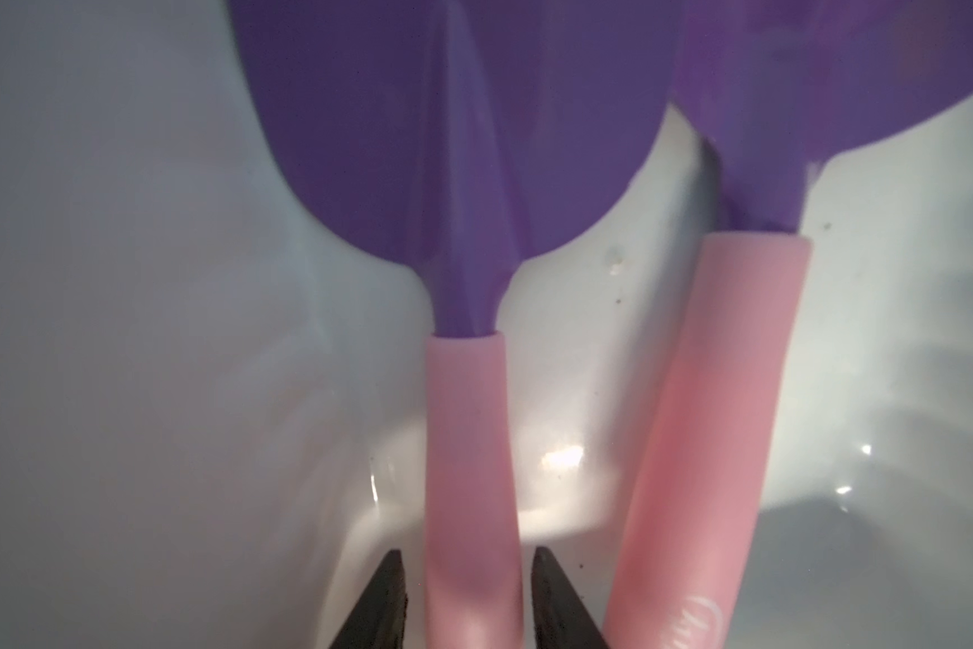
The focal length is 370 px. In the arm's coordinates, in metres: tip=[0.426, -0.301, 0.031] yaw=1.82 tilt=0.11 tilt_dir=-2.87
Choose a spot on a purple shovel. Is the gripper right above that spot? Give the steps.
Purple shovel: pixel (815, 65)
Where the gripper would land: (469, 511)
Offset right in the picture ≈ 0.063 m
Offset up in the picture ≈ 0.099 m
Picture right, in the arm's axes = (cos(yaw), sin(yaw)) = (cos(1.82), sin(1.82)) = (-0.247, 0.969)
Picture up, in the arm's axes = (-sin(yaw), cos(yaw)) = (-0.969, -0.247)
Move = offset right × picture right + offset up × picture up = 0.063 × (-0.247, 0.969) + 0.099 × (-0.969, -0.247) = (-0.111, 0.037) m
Goal = tip + move = (0.426, -0.301) + (-0.111, 0.037) = (0.315, -0.264) m
Length of the move = √((-0.111)² + 0.037²) = 0.117 m
Lined up (within 0.02 m)? 0.117 ≥ 0.02, so no
